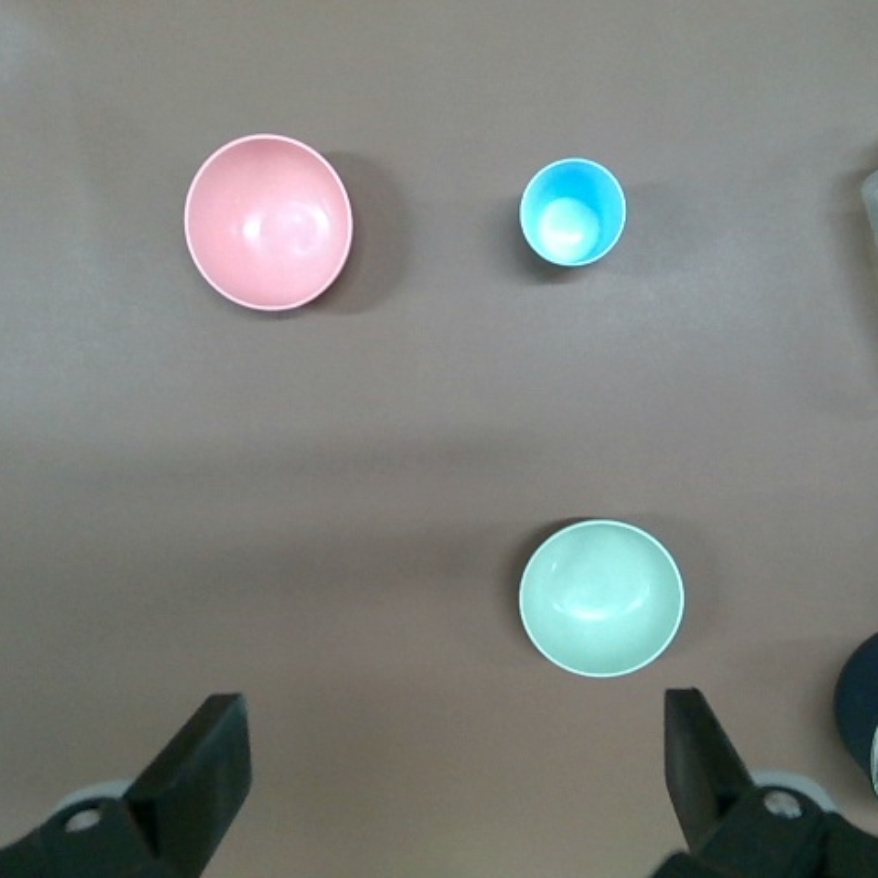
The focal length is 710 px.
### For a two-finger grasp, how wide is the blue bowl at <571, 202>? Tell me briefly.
Best guess: 8.2 centimetres.

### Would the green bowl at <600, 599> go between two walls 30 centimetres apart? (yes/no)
Yes

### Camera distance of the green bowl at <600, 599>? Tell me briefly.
Roughly 63.7 centimetres from the viewpoint.

